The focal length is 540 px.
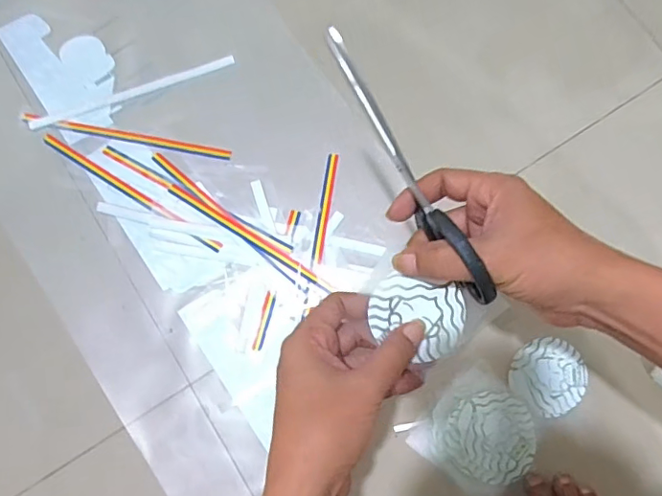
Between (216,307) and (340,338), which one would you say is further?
(216,307)

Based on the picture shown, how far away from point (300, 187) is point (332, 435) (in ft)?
0.94

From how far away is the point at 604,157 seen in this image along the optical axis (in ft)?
1.76

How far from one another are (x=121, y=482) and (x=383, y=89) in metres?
0.46

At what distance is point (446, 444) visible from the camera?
1.571 feet

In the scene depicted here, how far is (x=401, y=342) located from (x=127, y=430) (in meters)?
0.28

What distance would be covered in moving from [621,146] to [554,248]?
0.941 feet

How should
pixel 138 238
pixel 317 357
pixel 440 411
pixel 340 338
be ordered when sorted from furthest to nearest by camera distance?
pixel 138 238, pixel 440 411, pixel 340 338, pixel 317 357

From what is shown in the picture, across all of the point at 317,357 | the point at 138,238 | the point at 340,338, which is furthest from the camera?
the point at 138,238

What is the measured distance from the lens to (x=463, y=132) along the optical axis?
1.864ft

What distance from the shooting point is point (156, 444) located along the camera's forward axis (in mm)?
491

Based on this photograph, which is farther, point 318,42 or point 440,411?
point 318,42

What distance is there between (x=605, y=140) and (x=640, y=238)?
10.7 cm

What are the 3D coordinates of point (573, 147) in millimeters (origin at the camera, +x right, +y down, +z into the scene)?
(250, -103, 547)

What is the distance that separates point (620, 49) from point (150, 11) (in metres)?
0.51

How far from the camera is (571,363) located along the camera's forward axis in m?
0.49

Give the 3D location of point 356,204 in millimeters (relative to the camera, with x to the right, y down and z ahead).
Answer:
(26, -43, 535)

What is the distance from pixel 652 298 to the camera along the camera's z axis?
307mm

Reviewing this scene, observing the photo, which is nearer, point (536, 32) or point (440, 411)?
point (440, 411)

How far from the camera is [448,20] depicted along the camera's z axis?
1.910 feet

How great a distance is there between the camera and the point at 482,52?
577 mm

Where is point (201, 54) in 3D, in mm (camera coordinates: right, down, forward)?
(-137, -207, 579)

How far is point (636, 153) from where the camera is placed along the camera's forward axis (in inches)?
21.01
